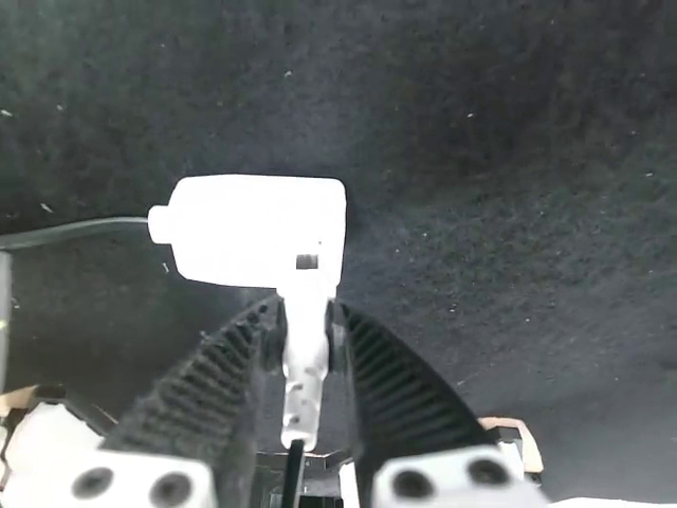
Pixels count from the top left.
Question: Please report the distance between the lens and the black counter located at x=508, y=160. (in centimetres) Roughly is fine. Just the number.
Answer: 14

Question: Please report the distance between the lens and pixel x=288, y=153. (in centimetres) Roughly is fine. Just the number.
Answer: 14

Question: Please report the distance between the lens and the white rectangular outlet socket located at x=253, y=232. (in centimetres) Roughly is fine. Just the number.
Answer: 13

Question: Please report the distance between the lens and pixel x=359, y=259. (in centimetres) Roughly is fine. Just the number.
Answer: 16

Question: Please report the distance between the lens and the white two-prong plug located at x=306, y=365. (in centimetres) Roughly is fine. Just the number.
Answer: 12

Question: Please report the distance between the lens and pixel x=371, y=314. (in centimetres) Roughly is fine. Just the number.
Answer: 18

